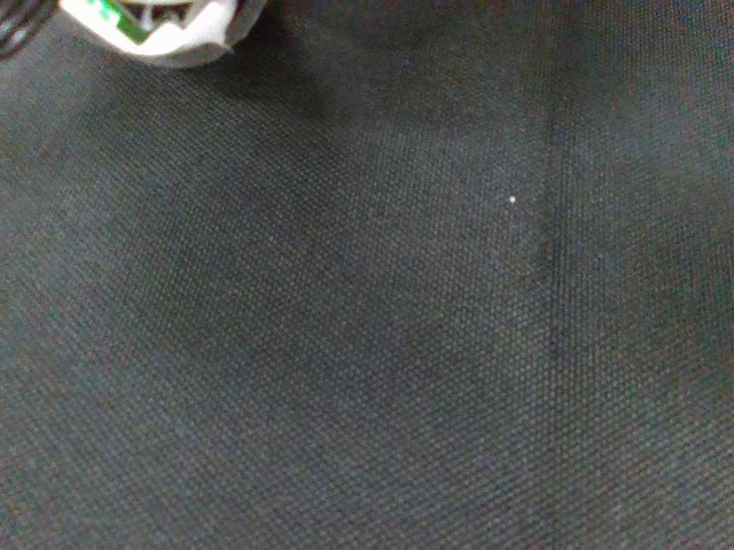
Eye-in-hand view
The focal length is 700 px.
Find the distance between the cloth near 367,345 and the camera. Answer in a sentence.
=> It's 9.4 cm away.
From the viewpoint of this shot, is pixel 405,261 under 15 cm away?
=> yes
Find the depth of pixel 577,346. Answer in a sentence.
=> The camera is 9.4 cm from pixel 577,346.
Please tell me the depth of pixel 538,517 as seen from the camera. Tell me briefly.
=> 8.3 cm from the camera.
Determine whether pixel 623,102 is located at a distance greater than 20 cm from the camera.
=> no
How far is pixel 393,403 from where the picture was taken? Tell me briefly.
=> Somewhere near 9.0 cm.
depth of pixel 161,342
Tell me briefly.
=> Around 9.4 cm.
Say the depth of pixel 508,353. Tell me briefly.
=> Estimated at 9.3 cm.
